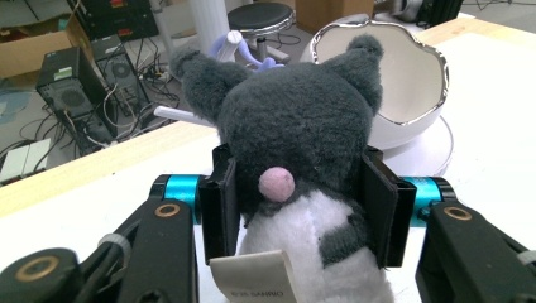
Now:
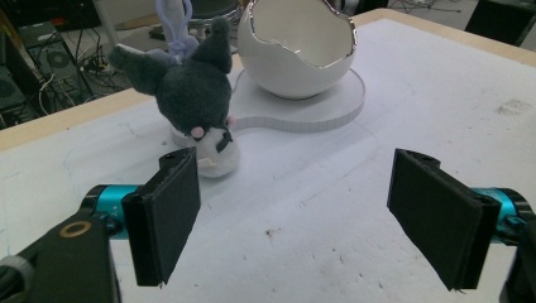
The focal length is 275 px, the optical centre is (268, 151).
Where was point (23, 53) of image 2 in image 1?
[93, 65]
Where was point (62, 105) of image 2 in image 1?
[123, 112]
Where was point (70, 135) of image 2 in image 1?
[115, 182]
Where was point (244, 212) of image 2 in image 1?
out of view
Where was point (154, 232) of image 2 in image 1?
on the gripper
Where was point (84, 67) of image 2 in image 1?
[143, 75]
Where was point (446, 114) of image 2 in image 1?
out of view
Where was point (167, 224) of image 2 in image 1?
on the gripper
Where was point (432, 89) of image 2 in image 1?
out of view
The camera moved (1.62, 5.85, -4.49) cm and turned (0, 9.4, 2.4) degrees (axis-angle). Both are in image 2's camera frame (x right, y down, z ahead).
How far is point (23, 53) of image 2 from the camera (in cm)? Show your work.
Match in image 1: (93, 65)
Lens distortion: small
With the camera's turn undone = (93, 65) rotated by (0, -9.4, -2.4) degrees = (17, 63)
Shift in y = 63 - 53 = 10 px
Pixels from centre = 63 - 151 = -88 px
Depth = (focal length · move down - pixels from centre · move ahead) / shift = (275 · 5.85 - (-88) · (-4.49)) / 10 = (1608.75 - 395.12) / 10 = 1213.63 / 10 = 121.4 cm
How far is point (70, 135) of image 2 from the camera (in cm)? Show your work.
Match in image 1: (115, 182)
Lens distortion: small
With the camera's turn undone = (115, 182) rotated by (0, -9.4, -2.4) degrees = (51, 194)
Shift in y = 194 - 135 = 59 px
Pixels from centre = 194 - 151 = 43 px
Depth = (focal length · move down - pixels from centre · move ahead) / shift = (275 · 5.85 - 43 · (-4.49)) / 59 = (1608.75 - (-193.07)) / 59 = 1801.82 / 59 = 30.5 cm
